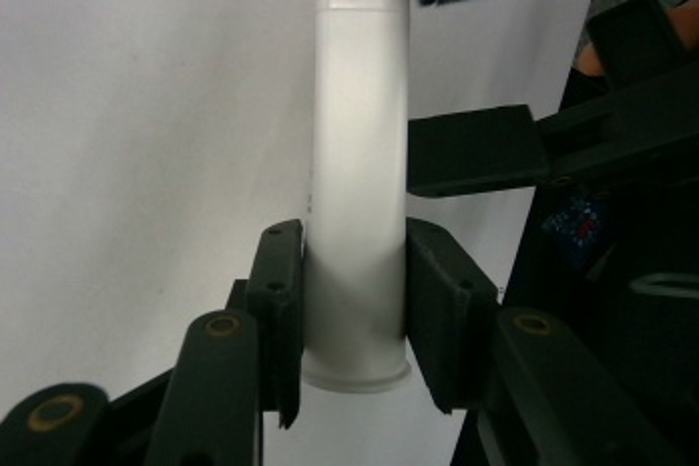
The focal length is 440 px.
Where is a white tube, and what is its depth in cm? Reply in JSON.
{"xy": [354, 360], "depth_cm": 8.1}
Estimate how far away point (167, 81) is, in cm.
17.4
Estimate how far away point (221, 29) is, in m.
0.179
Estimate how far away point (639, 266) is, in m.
0.248
